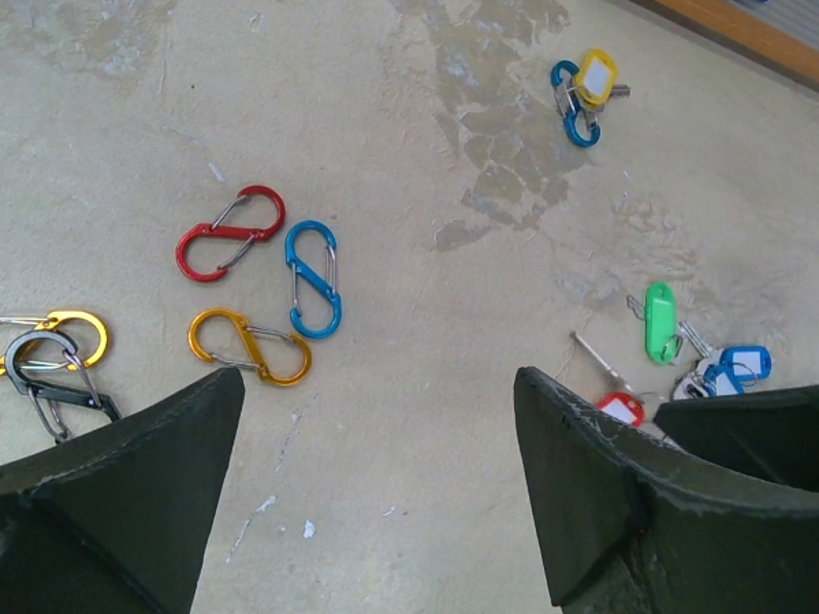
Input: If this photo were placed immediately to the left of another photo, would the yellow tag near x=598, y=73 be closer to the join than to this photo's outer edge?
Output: yes
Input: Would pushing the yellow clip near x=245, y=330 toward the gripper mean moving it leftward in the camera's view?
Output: no
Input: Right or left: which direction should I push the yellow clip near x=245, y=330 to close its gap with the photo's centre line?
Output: right
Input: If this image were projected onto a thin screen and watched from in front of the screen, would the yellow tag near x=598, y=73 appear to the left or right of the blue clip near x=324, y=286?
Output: right
